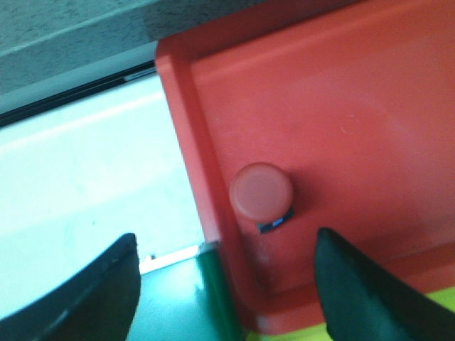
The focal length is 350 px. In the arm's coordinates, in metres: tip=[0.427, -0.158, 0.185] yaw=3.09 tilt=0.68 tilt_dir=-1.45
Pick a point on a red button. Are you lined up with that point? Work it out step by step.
Red button: at (261, 187)
Where the gripper would land if lowered vertically: (262, 267)
Offset right in the picture ≈ 0.006 m
Offset up in the picture ≈ 0.043 m
Picture right, in the arm's axes = (cos(yaw), sin(yaw)) = (cos(3.09), sin(3.09)) = (-0.999, 0.052)
Picture up, in the arm's axes = (-sin(yaw), cos(yaw)) = (-0.052, -0.999)
Move = offset right × picture right + offset up × picture up = 0.006 × (-0.999, 0.052) + 0.043 × (-0.052, -0.999) = (-0.008, -0.043) m
Goal = tip + move = (0.427, -0.158) + (-0.008, -0.043) = (0.419, -0.201) m
Length of the move = √((-0.008)² + (-0.043)²) = 0.044 m
Lined up (within 0.02 m)? 0.044 ≥ 0.02, so no
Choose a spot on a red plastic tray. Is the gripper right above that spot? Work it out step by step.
Red plastic tray: at (338, 97)
Where the gripper would land if lowered vertically: (262, 267)
Offset right in the picture ≈ 0.070 m
Offset up in the picture ≈ 0.135 m
Picture right, in the arm's axes = (cos(yaw), sin(yaw)) = (cos(3.09), sin(3.09)) = (-0.999, 0.052)
Picture up, in the arm's axes = (-sin(yaw), cos(yaw)) = (-0.052, -0.999)
Move = offset right × picture right + offset up × picture up = 0.070 × (-0.999, 0.052) + 0.135 × (-0.052, -0.999) = (-0.077, -0.131) m
Goal = tip + move = (0.427, -0.158) + (-0.077, -0.131) = (0.350, -0.289) m
Length of the move = √((-0.077)² + (-0.131)²) = 0.152 m
Lined up (within 0.02 m)? 0.152 ≥ 0.02, so no
